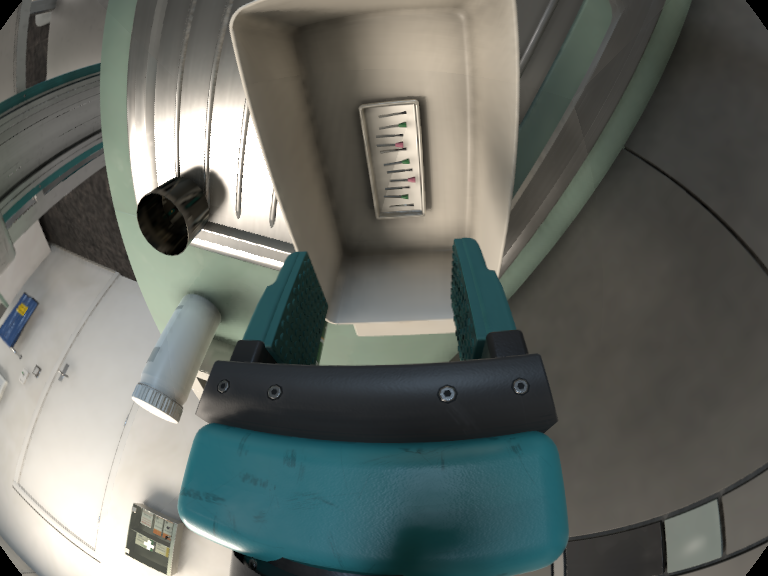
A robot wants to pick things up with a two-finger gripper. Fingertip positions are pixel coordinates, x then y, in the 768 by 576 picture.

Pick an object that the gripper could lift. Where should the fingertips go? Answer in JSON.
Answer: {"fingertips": [[167, 171], [210, 226]]}

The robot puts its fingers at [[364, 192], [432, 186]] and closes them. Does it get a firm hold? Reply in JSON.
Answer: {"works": true}

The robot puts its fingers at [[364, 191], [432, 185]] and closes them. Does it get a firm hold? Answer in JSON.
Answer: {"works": true}

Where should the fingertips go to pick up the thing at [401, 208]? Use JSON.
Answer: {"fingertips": [[356, 164], [434, 158]]}

